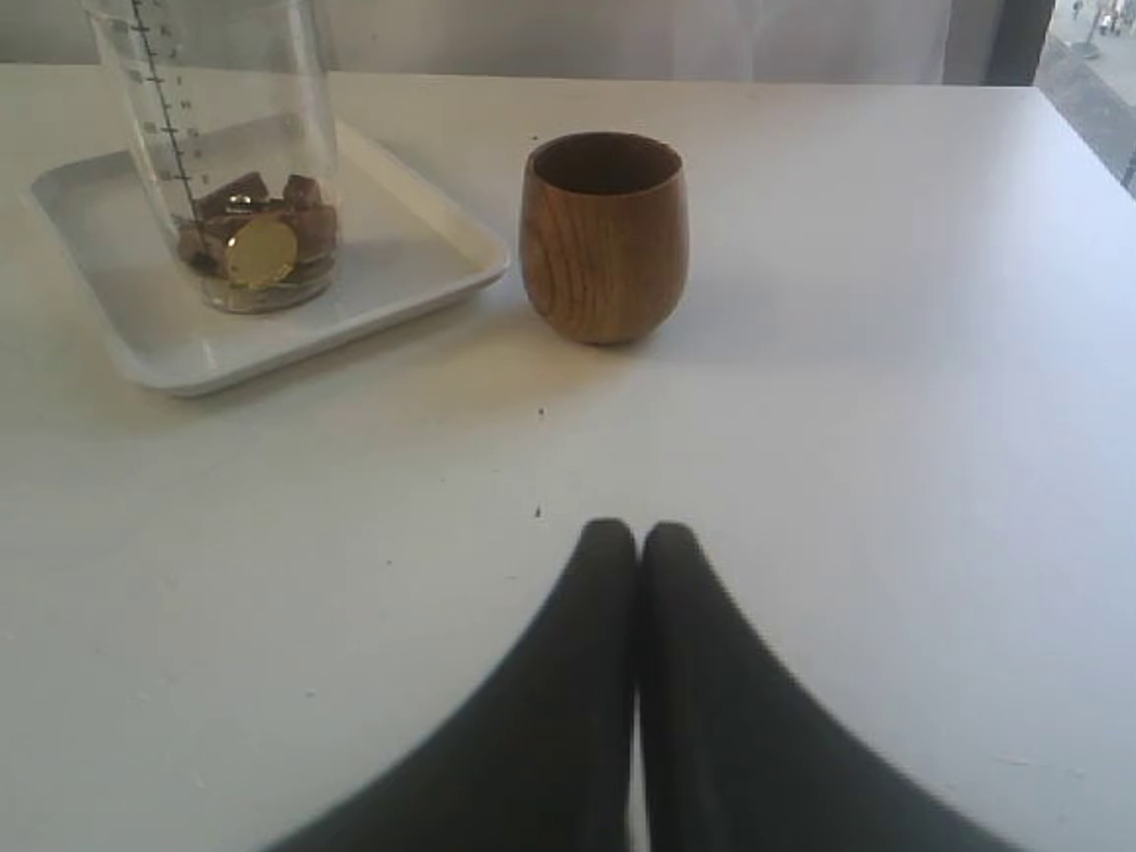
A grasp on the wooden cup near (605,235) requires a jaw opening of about 0.079 meters.
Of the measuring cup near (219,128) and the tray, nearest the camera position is the measuring cup.
